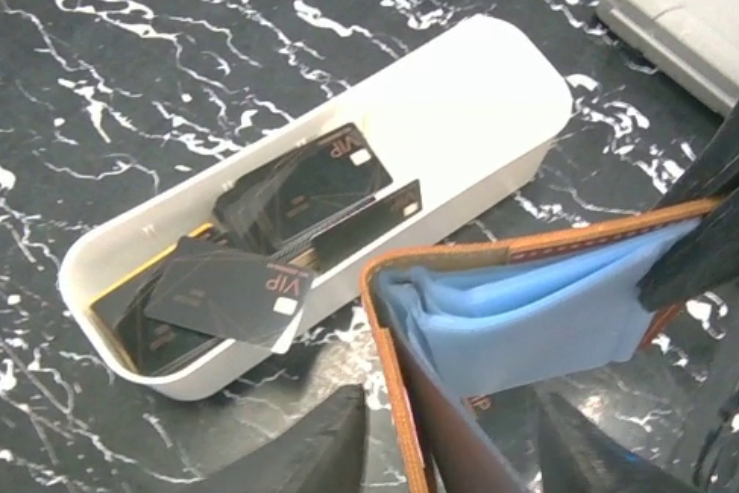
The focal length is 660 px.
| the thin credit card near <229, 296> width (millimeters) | 54 |
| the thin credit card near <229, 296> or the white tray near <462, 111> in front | thin credit card |
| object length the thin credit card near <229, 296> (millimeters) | 86 |
